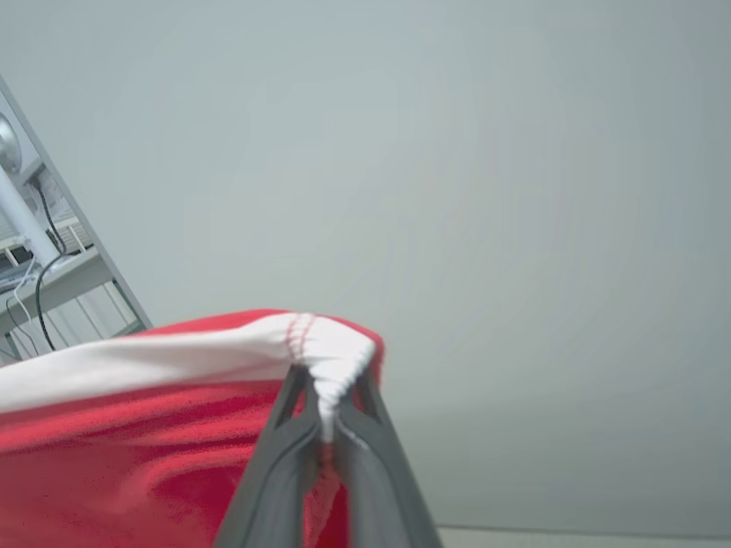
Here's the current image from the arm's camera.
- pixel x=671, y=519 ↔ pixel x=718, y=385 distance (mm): 186
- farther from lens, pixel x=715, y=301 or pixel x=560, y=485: pixel x=560, y=485
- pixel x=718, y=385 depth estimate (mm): 433
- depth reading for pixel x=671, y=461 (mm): 480
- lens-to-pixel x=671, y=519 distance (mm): 496
